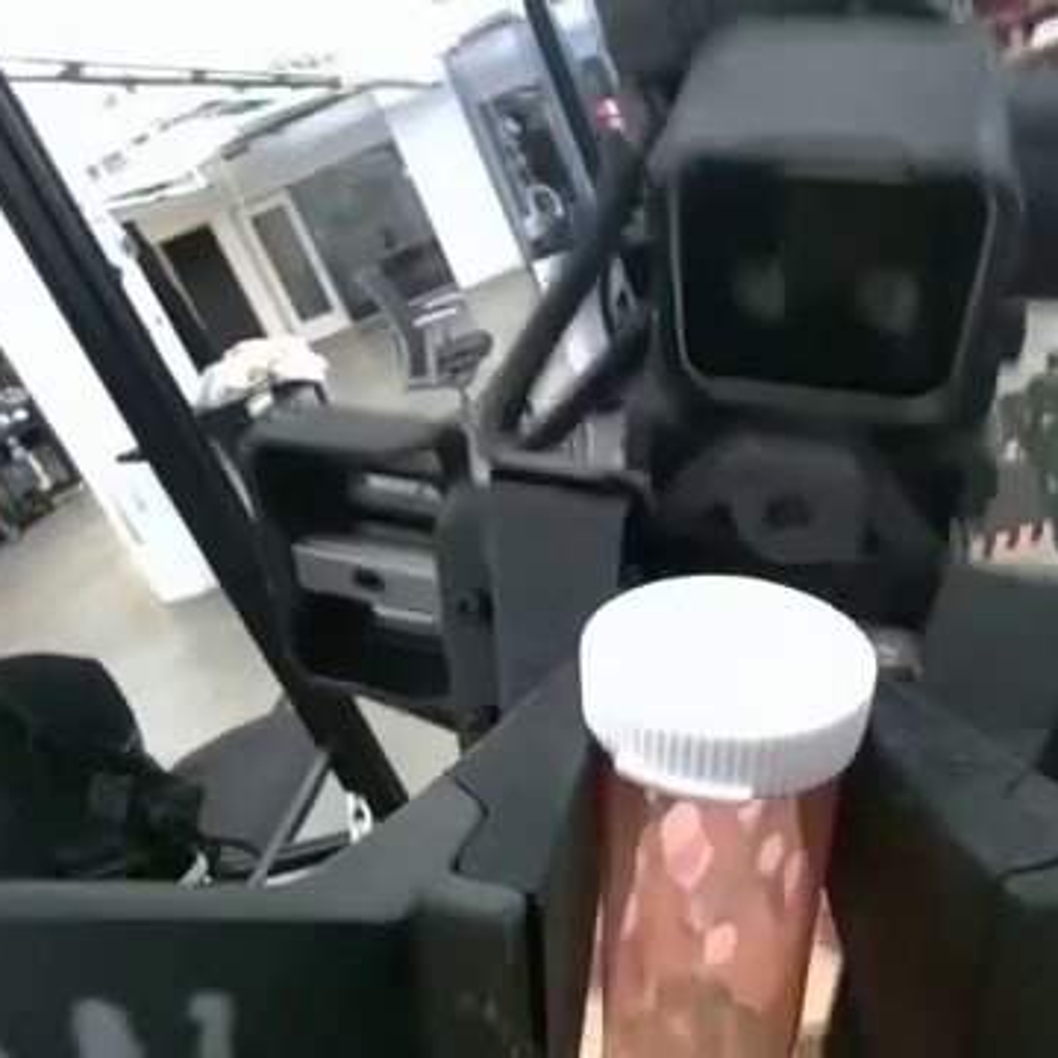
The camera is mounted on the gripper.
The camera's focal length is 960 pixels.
**is the white cap thinner than 6 cm across
1. No
2. Yes**
2

